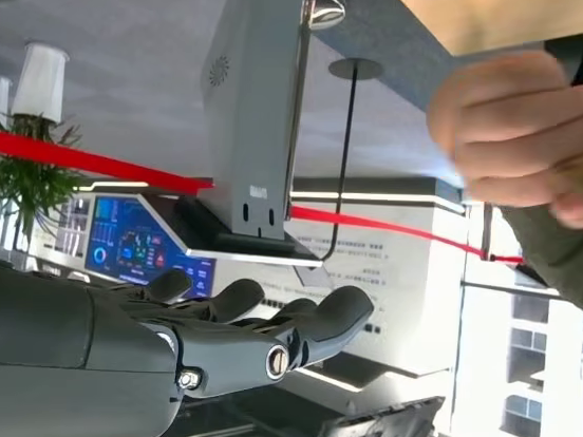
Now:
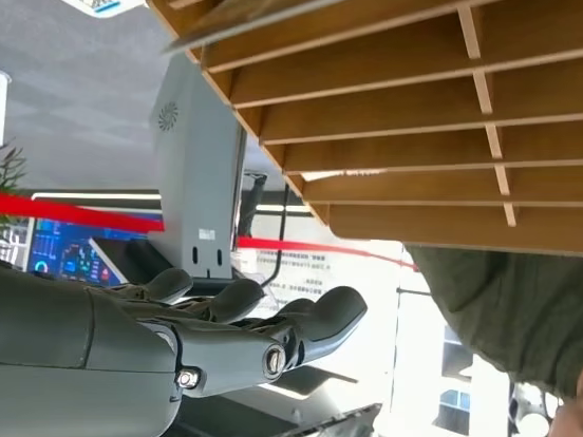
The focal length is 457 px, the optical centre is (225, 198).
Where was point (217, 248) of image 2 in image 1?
[268, 207]
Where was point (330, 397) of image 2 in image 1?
[387, 390]
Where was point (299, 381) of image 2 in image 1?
[352, 373]
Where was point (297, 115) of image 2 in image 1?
out of view
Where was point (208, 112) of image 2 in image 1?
[261, 65]
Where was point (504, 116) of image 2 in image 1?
out of view
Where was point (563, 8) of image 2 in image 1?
out of view
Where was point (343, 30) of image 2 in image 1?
out of view
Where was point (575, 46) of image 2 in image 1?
out of view
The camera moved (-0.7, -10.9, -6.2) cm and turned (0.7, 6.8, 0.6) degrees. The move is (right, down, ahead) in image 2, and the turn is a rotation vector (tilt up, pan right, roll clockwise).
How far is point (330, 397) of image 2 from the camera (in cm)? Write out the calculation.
Match in image 1: (387, 390)
Lens distortion: small
With the camera's turn undone = (387, 390) rotated by (-0.7, -6.8, -0.6) degrees = (331, 389)
Parallax in y = 389 − 397 = -8 px, too small to triangulate
Depth ≈ 545.2 cm
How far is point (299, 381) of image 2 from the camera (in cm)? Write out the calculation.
Match in image 1: (352, 373)
Lens distortion: small
With the camera's turn undone = (352, 373) rotated by (-0.7, -6.8, -0.6) degrees = (297, 374)
Parallax in y = 374 − 381 = -7 px, too small to triangulate
Depth ≈ 588.5 cm
